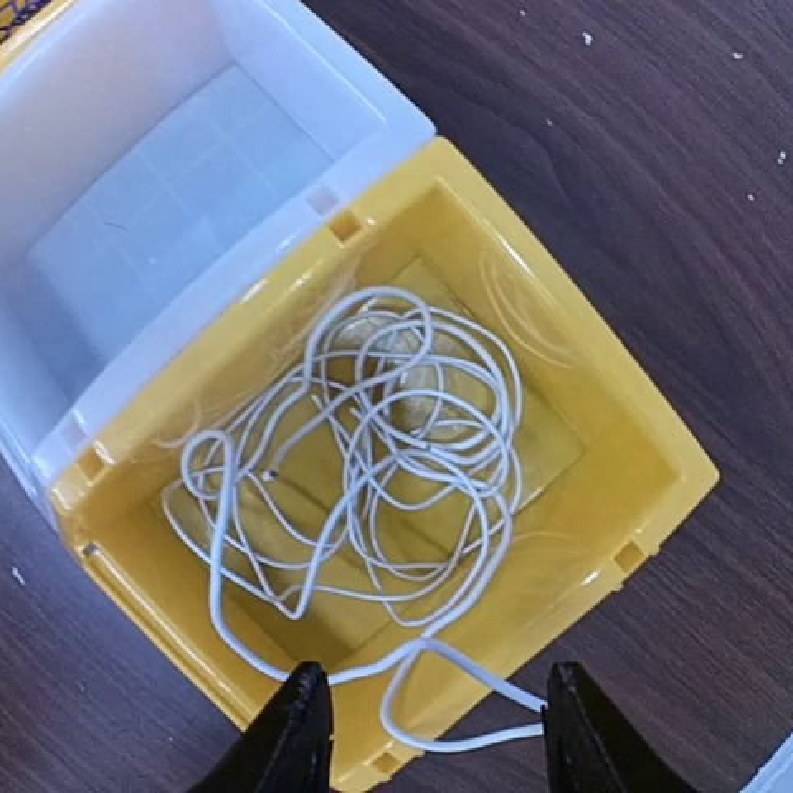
<question>In this gripper-camera shot, is the white bin located at (136, 157) positioned more than 0.1 metres from the fingertips, measured point to point?</question>
<answer>Yes.</answer>
<question>Along the horizontal axis, is the end effector right of the yellow bin located at (617, 471)?</question>
<answer>No.</answer>
<question>Is advancing the gripper 0.19 metres enough to take its fingertips past the yellow bin located at (617, 471)?</question>
<answer>Yes.</answer>
<question>To bring the white bin located at (136, 157) over to the yellow bin located at (617, 471), does the robot need to move it down or up in the image?</question>
<answer>Down.</answer>
